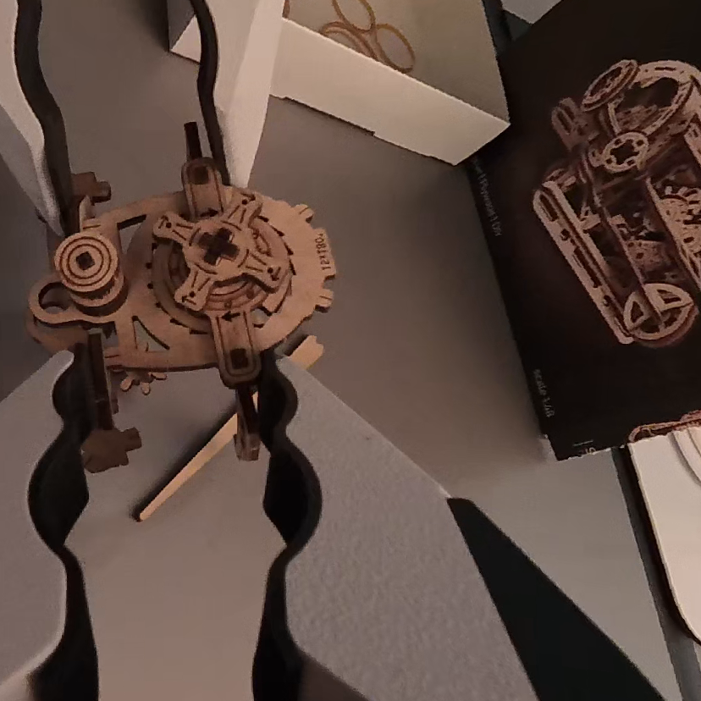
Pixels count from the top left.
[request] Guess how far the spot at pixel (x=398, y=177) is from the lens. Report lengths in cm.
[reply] It's roughly 34.9 cm from the lens.
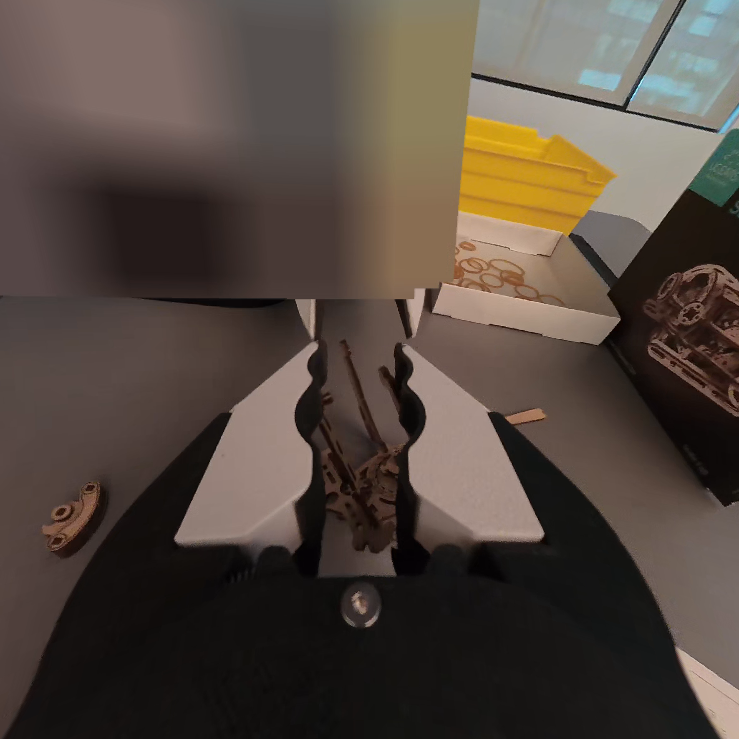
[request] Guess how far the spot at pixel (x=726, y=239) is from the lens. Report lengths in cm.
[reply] It's roughly 23.5 cm from the lens.
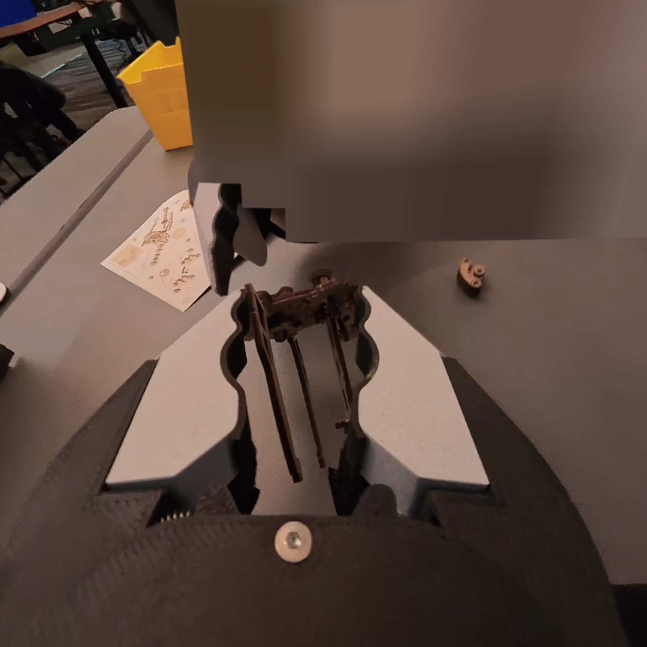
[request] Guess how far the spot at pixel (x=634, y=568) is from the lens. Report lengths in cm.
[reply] It's roughly 14.4 cm from the lens.
